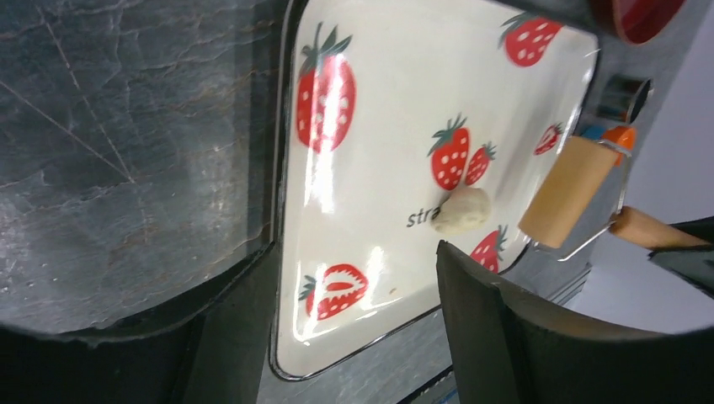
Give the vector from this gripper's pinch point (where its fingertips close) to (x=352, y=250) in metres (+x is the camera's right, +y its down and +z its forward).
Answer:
(-0.006, 0.015, 0.108)

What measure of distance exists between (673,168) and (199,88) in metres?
0.844

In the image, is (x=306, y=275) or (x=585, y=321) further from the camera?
(x=306, y=275)

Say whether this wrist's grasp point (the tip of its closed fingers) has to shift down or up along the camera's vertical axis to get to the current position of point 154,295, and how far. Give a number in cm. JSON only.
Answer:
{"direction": "down", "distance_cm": 2.7}

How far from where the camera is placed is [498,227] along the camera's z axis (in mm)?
403

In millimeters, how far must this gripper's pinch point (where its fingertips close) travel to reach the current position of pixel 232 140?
79

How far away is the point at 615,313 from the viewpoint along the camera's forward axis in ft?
2.711

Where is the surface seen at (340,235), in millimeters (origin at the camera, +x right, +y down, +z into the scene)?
(-15, 21, 243)

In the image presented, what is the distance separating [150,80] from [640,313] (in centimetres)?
98.4

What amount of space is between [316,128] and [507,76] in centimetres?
18.0

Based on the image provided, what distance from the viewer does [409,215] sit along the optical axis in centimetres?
28.4

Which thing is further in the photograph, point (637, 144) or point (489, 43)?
point (637, 144)

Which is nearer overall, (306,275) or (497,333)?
(497,333)

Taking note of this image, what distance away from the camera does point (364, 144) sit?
0.733 feet

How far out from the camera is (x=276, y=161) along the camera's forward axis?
0.174 metres

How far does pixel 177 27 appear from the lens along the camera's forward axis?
13.9 centimetres

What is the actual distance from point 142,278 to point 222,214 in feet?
0.152

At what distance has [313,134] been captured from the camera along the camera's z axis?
0.196 m

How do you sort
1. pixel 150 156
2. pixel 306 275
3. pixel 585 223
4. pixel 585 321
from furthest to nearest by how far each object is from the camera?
1. pixel 585 223
2. pixel 306 275
3. pixel 150 156
4. pixel 585 321

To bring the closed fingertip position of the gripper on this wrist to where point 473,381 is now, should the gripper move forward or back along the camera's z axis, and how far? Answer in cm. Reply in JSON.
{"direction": "back", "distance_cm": 5.1}

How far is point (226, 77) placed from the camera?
0.158 meters

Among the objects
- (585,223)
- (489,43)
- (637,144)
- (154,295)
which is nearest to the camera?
(154,295)

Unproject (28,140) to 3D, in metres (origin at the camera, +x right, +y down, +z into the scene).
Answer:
(-0.116, -0.022, 0.125)

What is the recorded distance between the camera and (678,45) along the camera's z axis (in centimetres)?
56.8

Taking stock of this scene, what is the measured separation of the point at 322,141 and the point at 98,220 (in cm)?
11.0

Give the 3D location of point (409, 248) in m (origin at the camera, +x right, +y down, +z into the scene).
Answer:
(0.039, 0.037, 0.303)

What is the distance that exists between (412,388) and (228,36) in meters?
0.432
